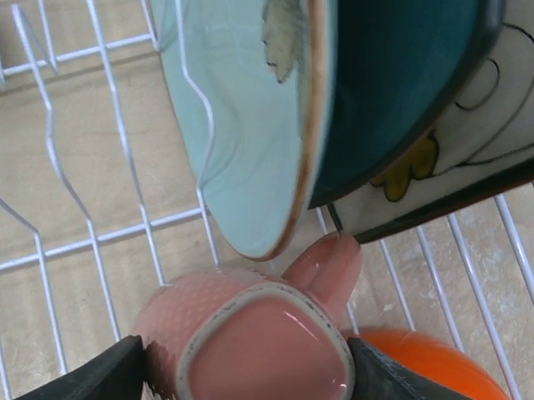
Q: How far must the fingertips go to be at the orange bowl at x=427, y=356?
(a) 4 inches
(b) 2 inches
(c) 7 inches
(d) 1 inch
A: a
